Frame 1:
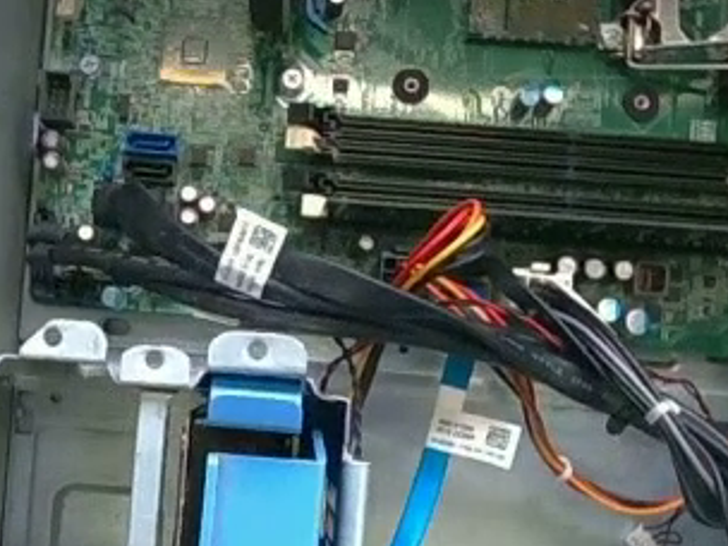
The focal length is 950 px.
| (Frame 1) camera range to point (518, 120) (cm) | 32.3 |
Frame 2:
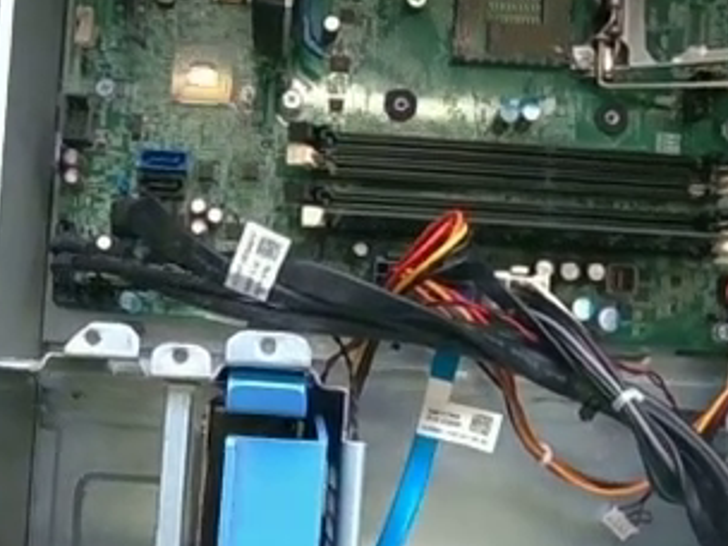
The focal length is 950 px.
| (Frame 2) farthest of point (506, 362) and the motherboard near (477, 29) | motherboard near (477, 29) |
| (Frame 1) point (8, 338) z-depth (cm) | 28.8 |
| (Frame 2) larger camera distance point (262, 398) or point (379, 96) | point (379, 96) |
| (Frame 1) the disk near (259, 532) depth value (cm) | 16.4 |
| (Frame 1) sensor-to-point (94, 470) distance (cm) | 30.8 |
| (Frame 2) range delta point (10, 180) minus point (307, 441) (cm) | 7.0 |
